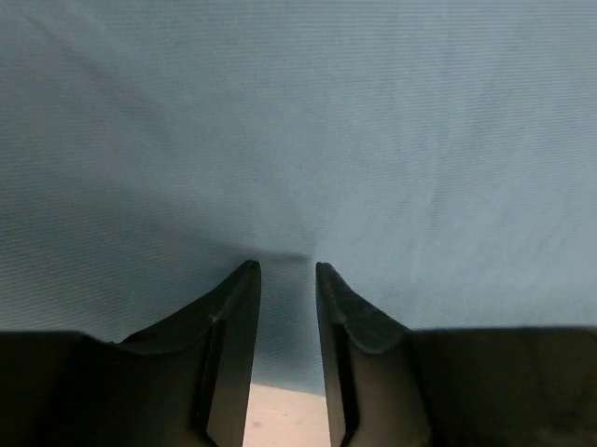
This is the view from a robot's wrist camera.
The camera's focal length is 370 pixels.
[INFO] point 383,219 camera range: 16 cm
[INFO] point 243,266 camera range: 13 cm
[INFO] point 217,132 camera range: 13 cm
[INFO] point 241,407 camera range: 10 cm
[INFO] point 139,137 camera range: 13 cm
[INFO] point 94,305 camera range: 15 cm
